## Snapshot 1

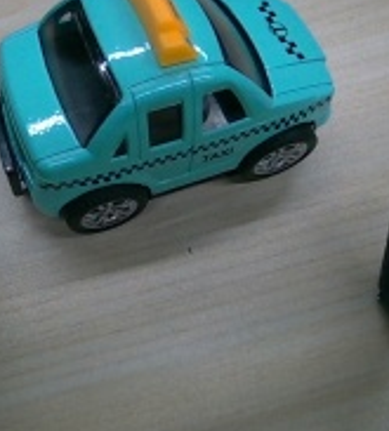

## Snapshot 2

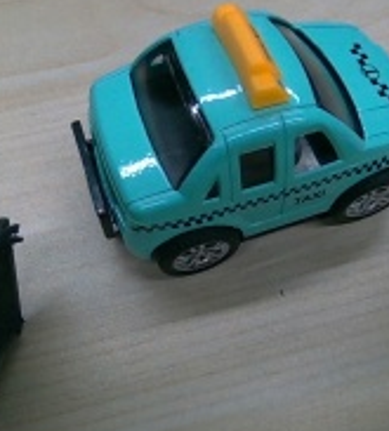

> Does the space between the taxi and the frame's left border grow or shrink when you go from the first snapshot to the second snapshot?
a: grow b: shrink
a
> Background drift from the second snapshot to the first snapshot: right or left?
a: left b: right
a
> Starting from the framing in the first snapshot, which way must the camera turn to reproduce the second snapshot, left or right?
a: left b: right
a
